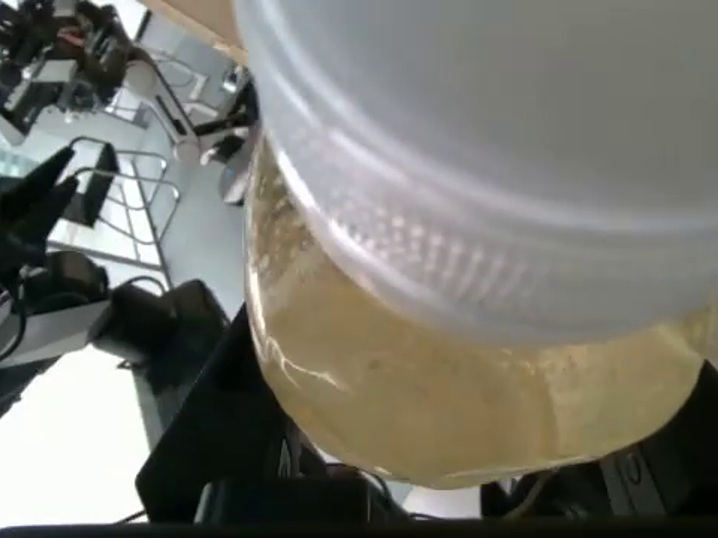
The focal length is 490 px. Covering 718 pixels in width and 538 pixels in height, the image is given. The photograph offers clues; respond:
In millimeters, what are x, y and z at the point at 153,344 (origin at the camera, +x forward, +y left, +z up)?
(592, 242, -89)

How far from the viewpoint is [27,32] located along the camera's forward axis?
5.238 ft

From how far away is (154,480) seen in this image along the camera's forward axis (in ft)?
0.239

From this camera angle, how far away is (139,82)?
1.757 m

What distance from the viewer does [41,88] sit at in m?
1.607

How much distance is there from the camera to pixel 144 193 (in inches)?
134.41

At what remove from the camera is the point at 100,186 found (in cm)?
297.3

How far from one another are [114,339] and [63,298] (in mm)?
73

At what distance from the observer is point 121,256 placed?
9.916 feet

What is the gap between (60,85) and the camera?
156.7 centimetres

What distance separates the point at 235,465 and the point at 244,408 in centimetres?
1.1

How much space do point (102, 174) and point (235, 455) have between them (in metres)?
3.266

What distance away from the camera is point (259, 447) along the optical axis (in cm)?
7.7

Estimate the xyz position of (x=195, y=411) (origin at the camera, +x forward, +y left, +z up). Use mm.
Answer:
(83, 27, -24)

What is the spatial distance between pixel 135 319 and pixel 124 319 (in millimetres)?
11

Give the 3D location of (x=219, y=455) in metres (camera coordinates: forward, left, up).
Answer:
(0.076, 0.021, -0.029)
